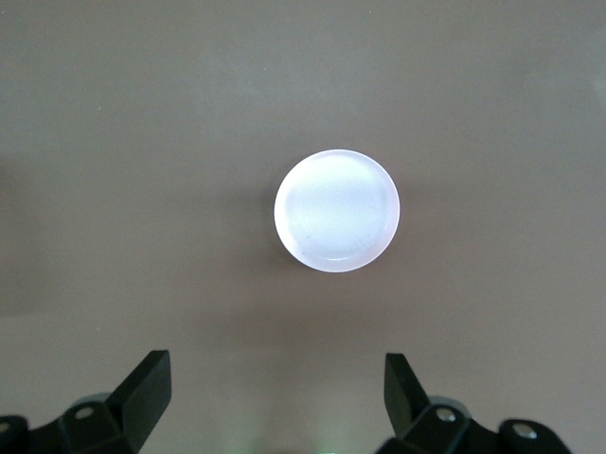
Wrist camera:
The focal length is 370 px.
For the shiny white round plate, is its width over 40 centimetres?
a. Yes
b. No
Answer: b.
